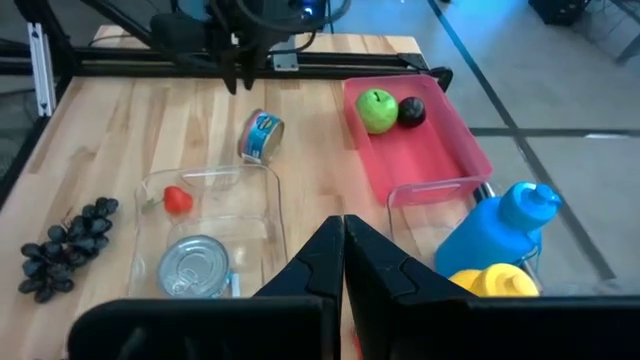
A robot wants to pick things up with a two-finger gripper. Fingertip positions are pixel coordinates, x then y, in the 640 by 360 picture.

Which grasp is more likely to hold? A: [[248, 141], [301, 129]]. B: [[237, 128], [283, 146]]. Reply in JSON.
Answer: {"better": "B", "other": "finger_hits_object"}

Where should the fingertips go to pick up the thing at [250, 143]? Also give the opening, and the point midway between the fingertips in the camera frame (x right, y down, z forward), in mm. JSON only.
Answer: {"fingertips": [[239, 130], [284, 141]], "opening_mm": 75, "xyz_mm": [-91, -66, 521]}

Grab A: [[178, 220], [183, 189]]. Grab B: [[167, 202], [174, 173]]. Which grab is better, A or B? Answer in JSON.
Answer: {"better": "A", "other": "finger_hits_object"}

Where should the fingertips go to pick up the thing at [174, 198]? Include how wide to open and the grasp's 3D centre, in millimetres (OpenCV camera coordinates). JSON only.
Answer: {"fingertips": [[158, 212], [199, 196]], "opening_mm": 60, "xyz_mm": [-206, 40, 482]}

